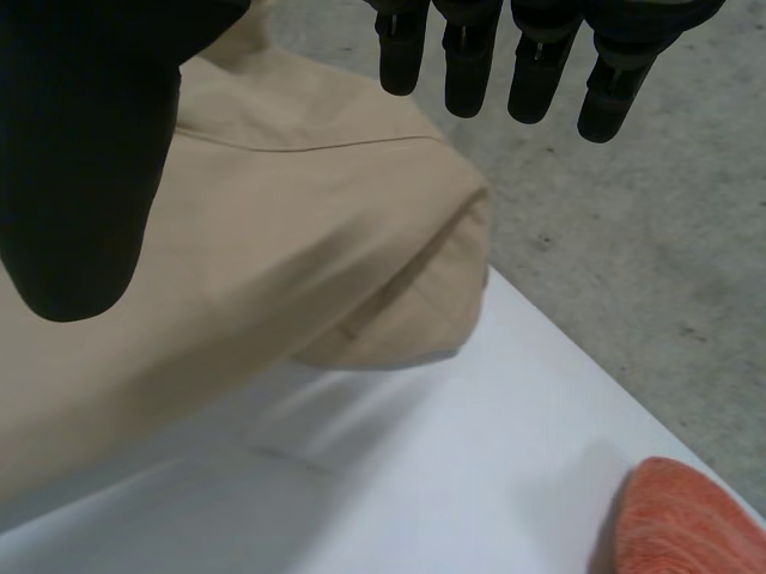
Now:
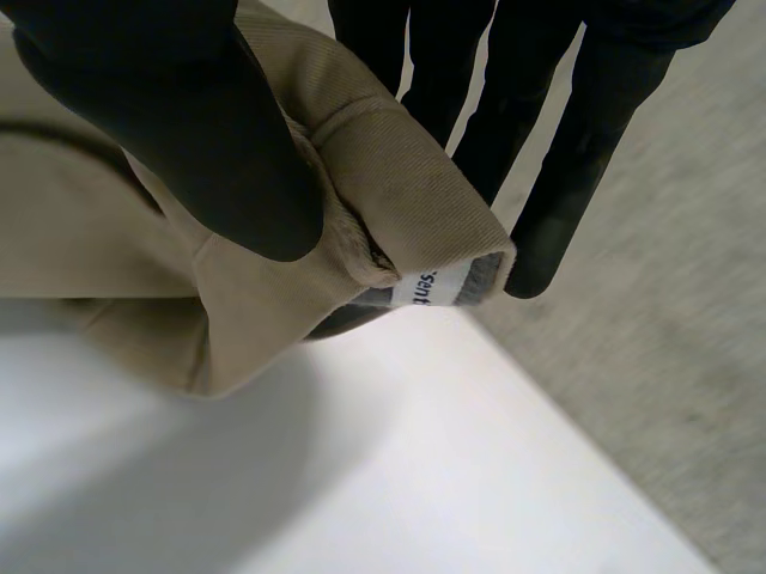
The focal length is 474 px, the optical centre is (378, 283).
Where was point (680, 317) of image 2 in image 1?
[671, 239]
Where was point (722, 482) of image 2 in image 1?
[716, 388]
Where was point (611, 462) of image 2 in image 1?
[615, 379]
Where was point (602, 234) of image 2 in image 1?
[598, 170]
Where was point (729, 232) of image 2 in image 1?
[711, 158]
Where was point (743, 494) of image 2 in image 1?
[735, 397]
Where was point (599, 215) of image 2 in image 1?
[594, 153]
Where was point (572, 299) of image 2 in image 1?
[573, 232]
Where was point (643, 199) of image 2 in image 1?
[632, 134]
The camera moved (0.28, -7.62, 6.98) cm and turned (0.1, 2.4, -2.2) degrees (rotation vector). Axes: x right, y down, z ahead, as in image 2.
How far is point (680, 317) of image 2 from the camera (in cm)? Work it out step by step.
In image 1: (671, 239)
Lens distortion: small
Without the rotation = (671, 239) rotated by (-0.1, -2.4, 2.2) degrees = (646, 252)
Shift in y = 252 - 317 = -65 px
Pixels from centre = 252 - 283 = -31 px
Depth = (focal length * move down - pixels from centre * move ahead) / shift = (474 * (-7.62) - (-31) * 6.98) / (-65) = (-3611.88 - (-216.38)) / (-65) = -3395.5 / (-65) = 52.2 cm
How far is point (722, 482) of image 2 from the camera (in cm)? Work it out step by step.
In image 1: (716, 388)
Lens distortion: small
Without the rotation = (716, 388) rotated by (-0.1, -2.4, 2.2) degrees = (683, 398)
Shift in y = 398 - 482 = -84 px
Pixels from centre = 398 - 283 = 115 px
Depth = (focal length * move down - pixels from centre * move ahead) / shift = (474 * (-7.62) - 115 * 6.98) / (-84) = (-3611.88 - 802.7) / (-84) = -4414.58 / (-84) = 52.6 cm
